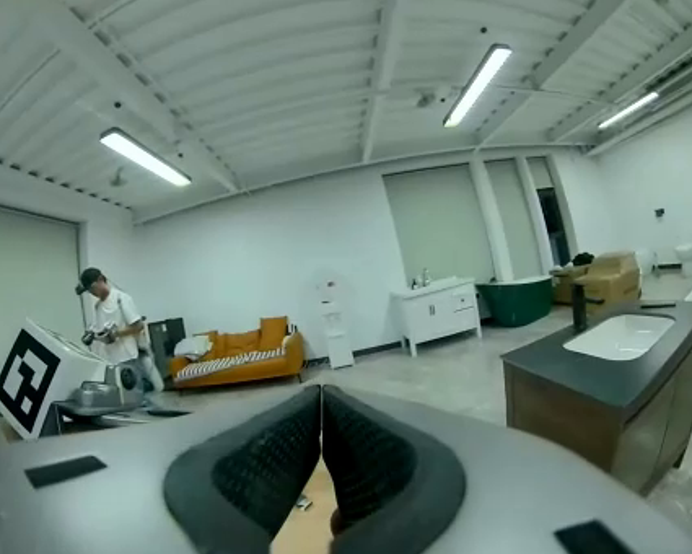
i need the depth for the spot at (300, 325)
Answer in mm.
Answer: I'd estimate 3346 millimetres.
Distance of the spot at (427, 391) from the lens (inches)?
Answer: Estimated at 80.0 inches.
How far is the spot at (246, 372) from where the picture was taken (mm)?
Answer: Its depth is about 2702 millimetres.
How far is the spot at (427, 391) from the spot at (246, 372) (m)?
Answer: The distance is about 2.011 metres.
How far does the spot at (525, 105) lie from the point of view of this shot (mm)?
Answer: The depth is 2270 millimetres.
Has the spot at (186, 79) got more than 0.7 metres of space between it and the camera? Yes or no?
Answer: yes
